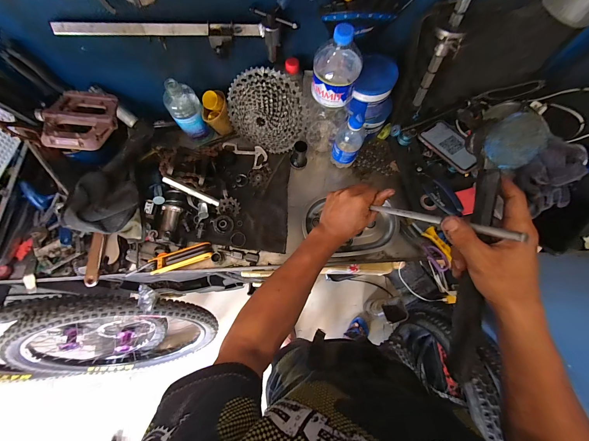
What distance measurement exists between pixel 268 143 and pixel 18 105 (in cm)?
44.0

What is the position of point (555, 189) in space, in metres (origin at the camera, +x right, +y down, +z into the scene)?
(0.534, -0.063, 0.528)

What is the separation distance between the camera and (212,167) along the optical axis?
2.034ft

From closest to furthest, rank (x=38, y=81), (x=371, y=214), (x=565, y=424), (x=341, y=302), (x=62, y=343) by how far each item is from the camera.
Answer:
(x=565, y=424)
(x=371, y=214)
(x=38, y=81)
(x=62, y=343)
(x=341, y=302)

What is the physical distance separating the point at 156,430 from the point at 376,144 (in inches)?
26.98

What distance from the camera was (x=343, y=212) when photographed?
436 millimetres

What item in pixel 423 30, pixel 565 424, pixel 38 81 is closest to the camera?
pixel 565 424

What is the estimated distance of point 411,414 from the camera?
13.97 inches

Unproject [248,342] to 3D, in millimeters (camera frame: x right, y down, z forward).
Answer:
(-62, 165, 348)

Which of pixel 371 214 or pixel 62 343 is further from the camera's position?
pixel 62 343

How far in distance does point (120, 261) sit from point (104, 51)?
439mm

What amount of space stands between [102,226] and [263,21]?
1.653ft

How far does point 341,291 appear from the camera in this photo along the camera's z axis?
4.510 ft

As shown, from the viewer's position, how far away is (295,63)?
21.33 inches

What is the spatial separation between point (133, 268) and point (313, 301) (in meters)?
0.959

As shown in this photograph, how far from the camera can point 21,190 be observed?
568 mm

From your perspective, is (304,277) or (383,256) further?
(383,256)

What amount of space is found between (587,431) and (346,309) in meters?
1.123

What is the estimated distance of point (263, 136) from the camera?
62.2 cm

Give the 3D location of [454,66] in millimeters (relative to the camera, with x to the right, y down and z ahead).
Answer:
(354, -340, 571)

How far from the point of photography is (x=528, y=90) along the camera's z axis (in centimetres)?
59.1

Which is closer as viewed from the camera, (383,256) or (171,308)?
(383,256)

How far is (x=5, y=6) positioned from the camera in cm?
42.8
